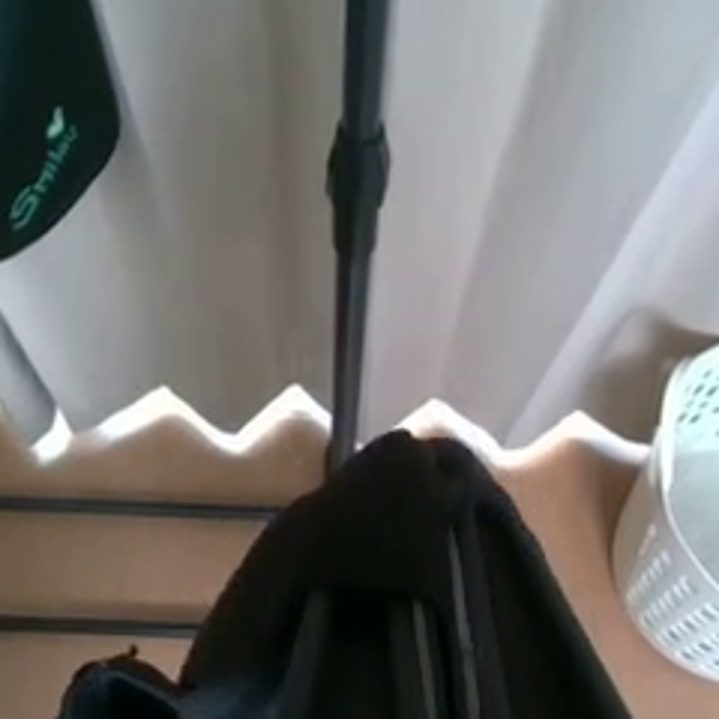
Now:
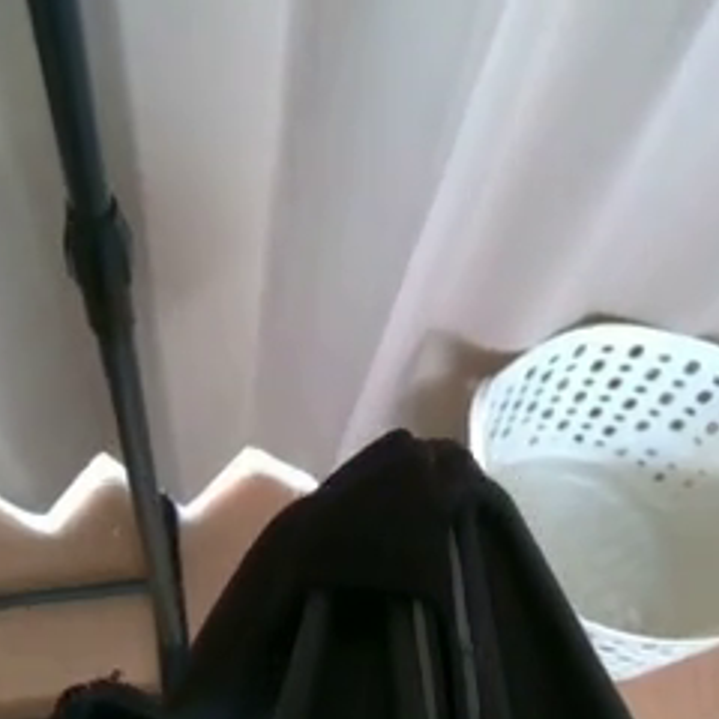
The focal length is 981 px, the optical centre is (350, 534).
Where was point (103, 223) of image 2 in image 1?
[368, 147]
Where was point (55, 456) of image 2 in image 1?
[254, 381]
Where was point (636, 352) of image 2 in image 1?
out of view
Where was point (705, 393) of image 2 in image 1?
out of view
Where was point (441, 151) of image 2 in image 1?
[684, 118]
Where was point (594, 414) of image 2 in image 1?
out of view
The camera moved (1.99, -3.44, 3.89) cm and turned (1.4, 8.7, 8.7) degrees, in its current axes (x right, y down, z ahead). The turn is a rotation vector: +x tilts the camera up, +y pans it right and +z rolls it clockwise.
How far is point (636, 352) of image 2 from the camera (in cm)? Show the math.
Same point in image 1: out of view, so can't triangulate
Depth by eye ≈ 116.8 cm
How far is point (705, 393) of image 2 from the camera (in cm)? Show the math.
Same point in image 1: out of view, so can't triangulate
Depth by eye ≈ 118.8 cm
